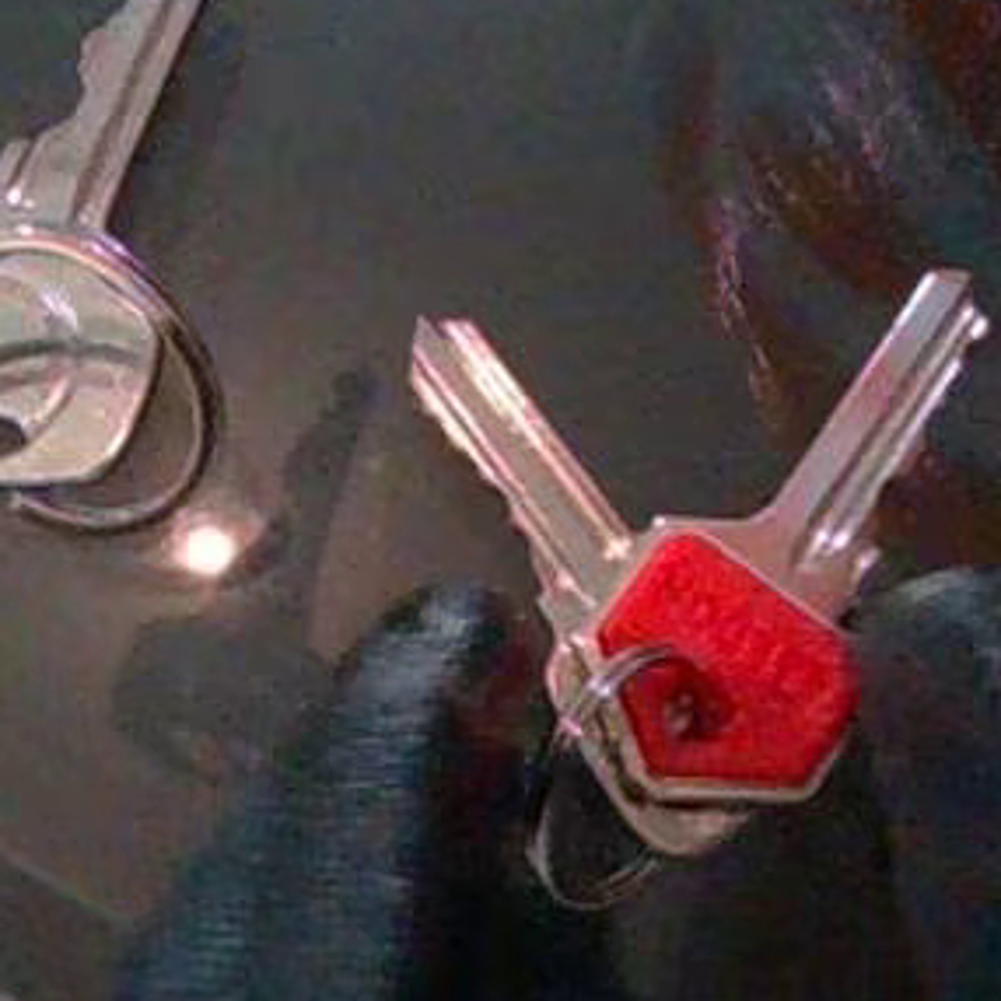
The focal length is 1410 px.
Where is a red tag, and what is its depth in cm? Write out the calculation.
Position in the image: (764, 708)
Edges: (614, 607), (824, 759)
Size in the image = sqrt((824 - 614)**2 + (759 - 607)**2) = 259 px
Physical size ~ 1.8 cm
Distance from the camera = focal length * physical size / size in the image = 1410 * 1.8 / 259 = 9.8 cm
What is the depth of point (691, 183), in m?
0.14
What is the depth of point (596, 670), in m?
0.10
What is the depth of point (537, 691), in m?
0.10
